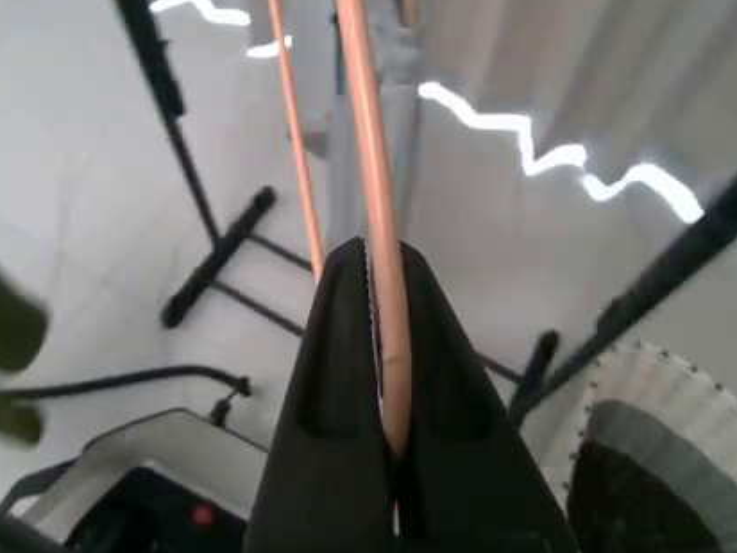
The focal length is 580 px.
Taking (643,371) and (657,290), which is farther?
(643,371)

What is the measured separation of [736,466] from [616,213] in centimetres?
72.5

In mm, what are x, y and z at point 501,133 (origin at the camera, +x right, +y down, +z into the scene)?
(334, -363, 1497)

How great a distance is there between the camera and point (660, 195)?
1.425m

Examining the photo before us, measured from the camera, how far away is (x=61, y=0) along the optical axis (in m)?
1.664

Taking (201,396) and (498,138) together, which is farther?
(498,138)

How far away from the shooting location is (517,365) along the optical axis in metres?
1.248

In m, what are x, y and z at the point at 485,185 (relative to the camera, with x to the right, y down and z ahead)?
(0.281, -0.222, 1.436)

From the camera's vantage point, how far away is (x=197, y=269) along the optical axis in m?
1.272

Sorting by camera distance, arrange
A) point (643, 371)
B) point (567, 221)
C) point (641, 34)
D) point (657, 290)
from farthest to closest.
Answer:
point (567, 221)
point (641, 34)
point (643, 371)
point (657, 290)

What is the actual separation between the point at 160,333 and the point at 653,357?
3.065 feet

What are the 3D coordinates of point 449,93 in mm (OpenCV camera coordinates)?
(209, -476, 1531)

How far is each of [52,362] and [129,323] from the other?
0.178 metres

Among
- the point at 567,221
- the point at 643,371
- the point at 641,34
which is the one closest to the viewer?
the point at 643,371

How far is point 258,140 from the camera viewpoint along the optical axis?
146.8 cm

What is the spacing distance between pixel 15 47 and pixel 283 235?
1.016m

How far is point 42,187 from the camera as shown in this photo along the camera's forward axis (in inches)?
54.29

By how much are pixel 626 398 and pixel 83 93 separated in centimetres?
147.5

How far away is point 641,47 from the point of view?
116.6 centimetres

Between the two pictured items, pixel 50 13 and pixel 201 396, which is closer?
pixel 201 396

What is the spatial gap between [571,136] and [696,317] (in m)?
0.499

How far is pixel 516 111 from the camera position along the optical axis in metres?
1.481

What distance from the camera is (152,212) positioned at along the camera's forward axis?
1.360m
